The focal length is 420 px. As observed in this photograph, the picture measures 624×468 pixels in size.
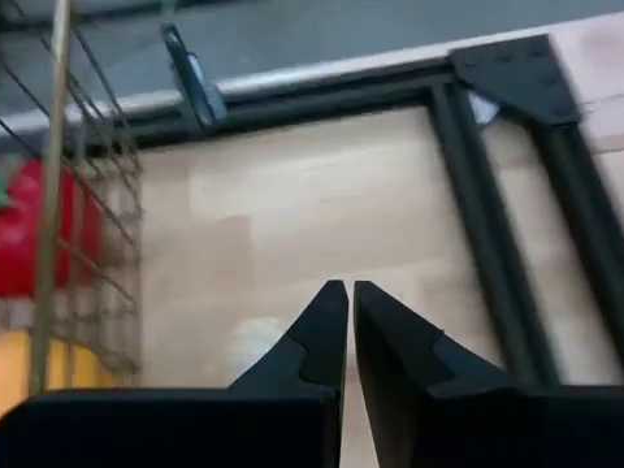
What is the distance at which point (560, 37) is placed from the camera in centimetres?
26.6

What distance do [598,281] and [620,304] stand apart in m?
0.015

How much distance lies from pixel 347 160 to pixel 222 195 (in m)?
0.077

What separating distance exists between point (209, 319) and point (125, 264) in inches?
2.36

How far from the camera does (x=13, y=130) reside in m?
0.260

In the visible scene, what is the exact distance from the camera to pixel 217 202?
0.826ft

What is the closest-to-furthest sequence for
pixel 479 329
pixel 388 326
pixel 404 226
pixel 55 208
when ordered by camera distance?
pixel 388 326 < pixel 55 208 < pixel 479 329 < pixel 404 226

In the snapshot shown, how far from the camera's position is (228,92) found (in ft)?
0.832

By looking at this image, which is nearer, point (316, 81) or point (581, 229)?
point (581, 229)

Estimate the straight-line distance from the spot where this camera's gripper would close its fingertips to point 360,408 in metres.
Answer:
0.125

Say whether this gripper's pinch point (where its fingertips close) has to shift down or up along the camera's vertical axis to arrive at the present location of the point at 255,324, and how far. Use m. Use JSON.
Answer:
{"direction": "down", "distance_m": 0.030}

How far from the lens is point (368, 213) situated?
24.3cm

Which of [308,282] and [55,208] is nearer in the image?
[55,208]

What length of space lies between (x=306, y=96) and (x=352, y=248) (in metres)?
0.096

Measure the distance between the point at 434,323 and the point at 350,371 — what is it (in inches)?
1.99

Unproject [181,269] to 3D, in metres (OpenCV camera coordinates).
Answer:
(-0.073, 0.020, 0.241)

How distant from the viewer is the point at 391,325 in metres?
0.079

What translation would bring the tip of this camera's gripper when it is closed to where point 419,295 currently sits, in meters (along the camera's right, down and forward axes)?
(0.045, 0.015, 0.118)

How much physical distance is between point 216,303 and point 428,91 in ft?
0.568

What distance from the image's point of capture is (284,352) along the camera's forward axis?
0.226 ft

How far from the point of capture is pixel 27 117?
267 millimetres

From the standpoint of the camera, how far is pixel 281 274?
0.774 feet

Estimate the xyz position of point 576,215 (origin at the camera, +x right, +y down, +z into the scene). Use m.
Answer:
(0.139, -0.010, 0.222)

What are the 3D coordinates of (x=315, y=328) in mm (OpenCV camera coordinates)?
(1, 17, 78)

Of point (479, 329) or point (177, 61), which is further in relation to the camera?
point (177, 61)

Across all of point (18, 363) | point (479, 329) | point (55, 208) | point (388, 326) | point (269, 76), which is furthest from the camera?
point (269, 76)

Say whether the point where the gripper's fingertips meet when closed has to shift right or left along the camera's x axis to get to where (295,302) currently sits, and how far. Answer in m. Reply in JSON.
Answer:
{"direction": "left", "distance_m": 0.021}
